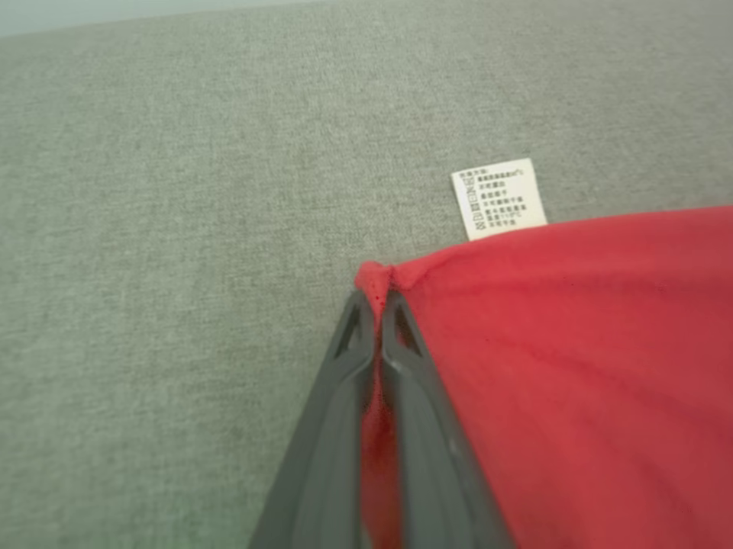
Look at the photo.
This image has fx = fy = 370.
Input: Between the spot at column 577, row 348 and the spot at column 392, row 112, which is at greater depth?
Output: The spot at column 392, row 112
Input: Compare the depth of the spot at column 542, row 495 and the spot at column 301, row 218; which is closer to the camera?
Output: The spot at column 542, row 495
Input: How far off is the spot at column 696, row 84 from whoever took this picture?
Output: 158mm
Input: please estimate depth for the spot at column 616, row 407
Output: 90mm
